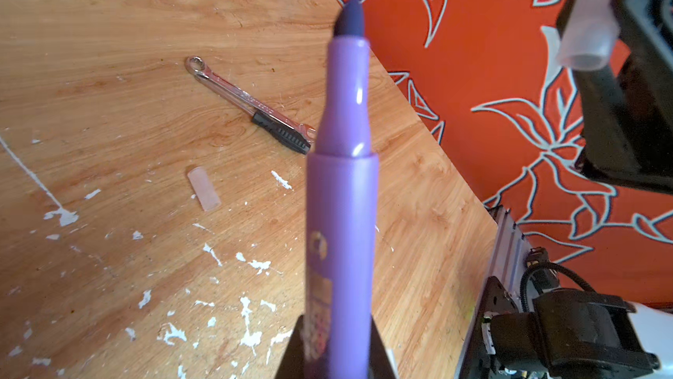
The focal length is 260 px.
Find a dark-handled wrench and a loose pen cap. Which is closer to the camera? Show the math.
Dark-handled wrench: at (249, 105), depth: about 31.4 cm
Loose pen cap: at (203, 189), depth: about 23.6 cm
Comparison: 23.6 < 31.4
Closer: loose pen cap
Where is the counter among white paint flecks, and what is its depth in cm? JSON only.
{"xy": [63, 216], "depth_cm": 18.4}
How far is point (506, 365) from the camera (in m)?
0.34
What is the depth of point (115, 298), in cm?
18.1
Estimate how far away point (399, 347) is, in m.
0.29
